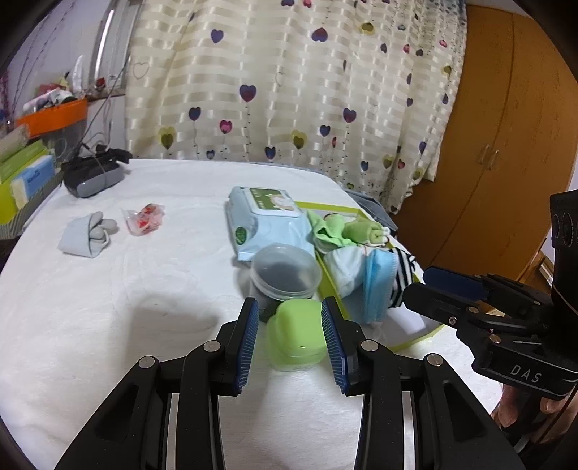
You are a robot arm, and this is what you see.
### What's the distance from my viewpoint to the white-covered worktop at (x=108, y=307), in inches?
7.0 in

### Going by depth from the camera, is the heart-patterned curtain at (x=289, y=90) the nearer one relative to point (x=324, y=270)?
No

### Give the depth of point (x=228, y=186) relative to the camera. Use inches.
17.6 in

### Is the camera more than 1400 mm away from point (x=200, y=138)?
No

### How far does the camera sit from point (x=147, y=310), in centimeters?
19.5 cm

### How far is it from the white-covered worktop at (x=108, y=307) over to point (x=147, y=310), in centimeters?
5.0 cm

